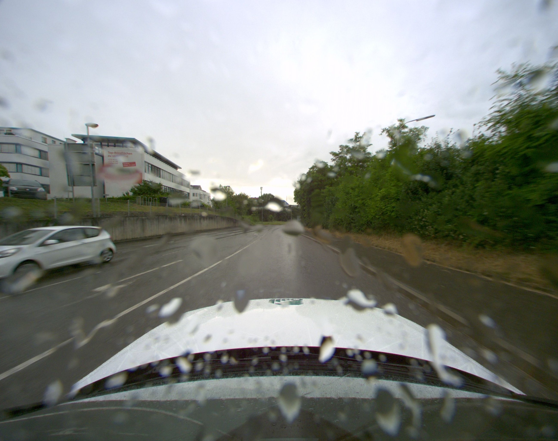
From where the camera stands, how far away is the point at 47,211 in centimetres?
1230

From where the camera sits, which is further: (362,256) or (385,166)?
(385,166)

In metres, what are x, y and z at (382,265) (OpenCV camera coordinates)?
(2.97, 1.38, 6.27)

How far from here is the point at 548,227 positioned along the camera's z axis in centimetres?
440

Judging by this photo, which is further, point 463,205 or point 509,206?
point 463,205

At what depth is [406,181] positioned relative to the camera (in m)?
9.81

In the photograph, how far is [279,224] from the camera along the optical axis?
3145 inches

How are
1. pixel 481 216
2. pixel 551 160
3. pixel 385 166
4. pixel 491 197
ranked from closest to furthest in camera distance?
pixel 551 160 < pixel 491 197 < pixel 481 216 < pixel 385 166

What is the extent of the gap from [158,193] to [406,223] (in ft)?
118

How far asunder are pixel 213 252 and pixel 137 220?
11.4m

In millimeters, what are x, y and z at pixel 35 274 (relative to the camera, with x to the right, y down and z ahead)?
(-7277, 1599, 6135)

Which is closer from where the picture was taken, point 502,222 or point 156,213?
point 502,222

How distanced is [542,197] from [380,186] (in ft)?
30.2

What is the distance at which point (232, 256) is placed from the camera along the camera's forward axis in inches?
362

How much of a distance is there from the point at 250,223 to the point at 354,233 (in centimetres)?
4348

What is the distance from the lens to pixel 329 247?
36.5 ft

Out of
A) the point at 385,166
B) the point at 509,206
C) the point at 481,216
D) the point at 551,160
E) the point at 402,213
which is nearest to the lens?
the point at 551,160

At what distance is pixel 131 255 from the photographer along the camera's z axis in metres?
9.58

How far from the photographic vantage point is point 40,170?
43.5 m

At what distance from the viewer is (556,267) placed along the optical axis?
4206 millimetres

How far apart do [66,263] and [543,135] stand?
13.4m

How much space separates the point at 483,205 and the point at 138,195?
3990 cm

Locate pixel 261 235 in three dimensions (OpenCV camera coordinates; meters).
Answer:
(-2.24, 1.67, 21.54)
